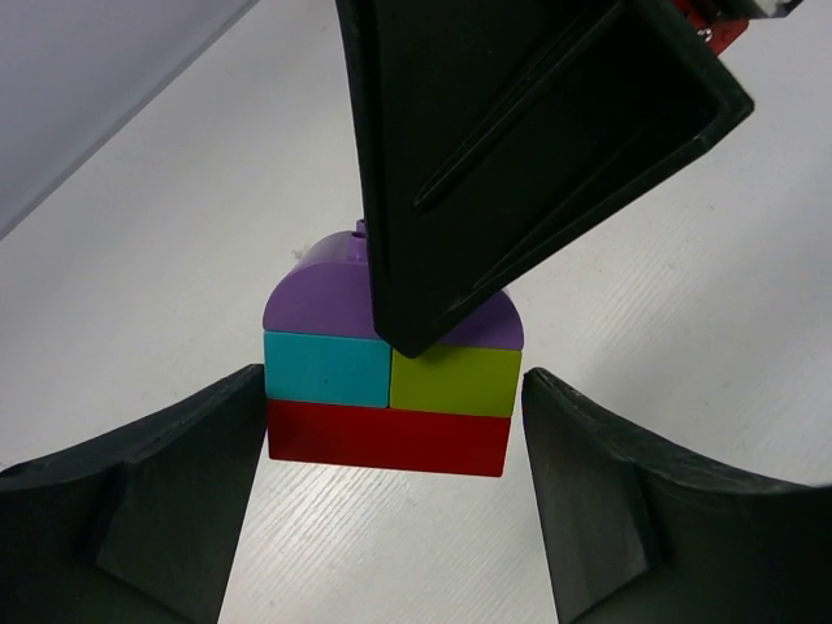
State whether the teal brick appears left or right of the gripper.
Left.

